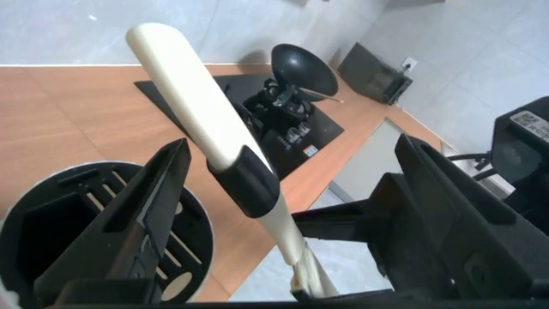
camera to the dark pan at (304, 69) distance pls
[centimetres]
Close to 118.7 centimetres.

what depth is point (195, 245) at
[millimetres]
I'd say 239 millimetres.

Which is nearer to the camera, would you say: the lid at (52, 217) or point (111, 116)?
The lid at (52, 217).

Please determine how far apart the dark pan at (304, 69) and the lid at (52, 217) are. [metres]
Looks like 1.111 metres.

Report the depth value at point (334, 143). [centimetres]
102.8 centimetres from the camera.

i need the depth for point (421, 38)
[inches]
Approximately 65.4 inches.

